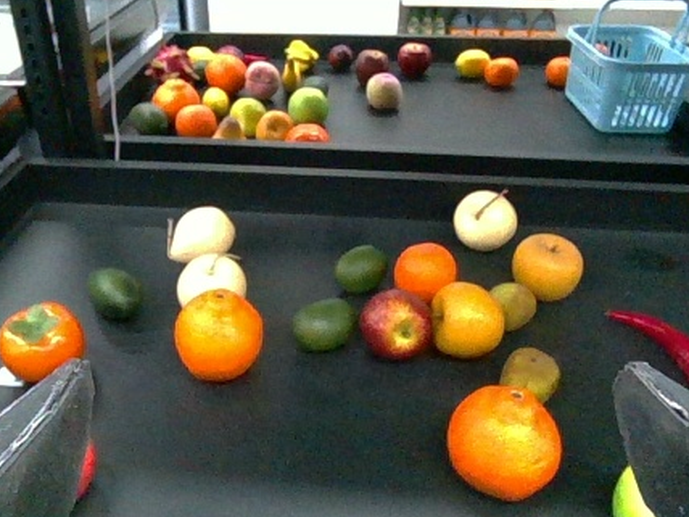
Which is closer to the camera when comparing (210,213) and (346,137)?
(210,213)

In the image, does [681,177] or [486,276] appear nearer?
[486,276]

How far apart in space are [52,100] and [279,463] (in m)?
0.703

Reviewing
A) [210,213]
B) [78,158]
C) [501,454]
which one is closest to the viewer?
[501,454]

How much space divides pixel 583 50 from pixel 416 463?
4.287 feet

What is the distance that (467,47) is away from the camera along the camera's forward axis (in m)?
1.930

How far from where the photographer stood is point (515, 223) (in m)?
0.981

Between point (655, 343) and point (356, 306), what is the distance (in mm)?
366

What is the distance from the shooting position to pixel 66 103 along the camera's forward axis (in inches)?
40.00

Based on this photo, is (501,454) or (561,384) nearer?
(501,454)

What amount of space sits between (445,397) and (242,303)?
242 mm

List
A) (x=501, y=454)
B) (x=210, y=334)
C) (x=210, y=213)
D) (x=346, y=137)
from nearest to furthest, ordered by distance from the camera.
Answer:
(x=501, y=454) < (x=210, y=334) < (x=210, y=213) < (x=346, y=137)

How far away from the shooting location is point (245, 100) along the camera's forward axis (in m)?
1.399

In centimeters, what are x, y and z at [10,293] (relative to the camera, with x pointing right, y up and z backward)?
(-45.5, -4.8, -84.0)

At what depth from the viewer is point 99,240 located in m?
0.963

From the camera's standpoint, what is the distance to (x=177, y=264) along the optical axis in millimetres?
909

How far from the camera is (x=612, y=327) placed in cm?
82.4

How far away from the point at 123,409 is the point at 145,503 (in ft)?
0.411

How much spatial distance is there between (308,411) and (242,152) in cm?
59.7

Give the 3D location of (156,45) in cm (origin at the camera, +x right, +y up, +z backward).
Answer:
(-51.9, 58.9, -172.4)

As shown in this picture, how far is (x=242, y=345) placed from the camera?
684mm

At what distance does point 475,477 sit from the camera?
0.582m

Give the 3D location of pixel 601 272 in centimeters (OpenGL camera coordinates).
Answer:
(36.1, -2.0, -93.3)
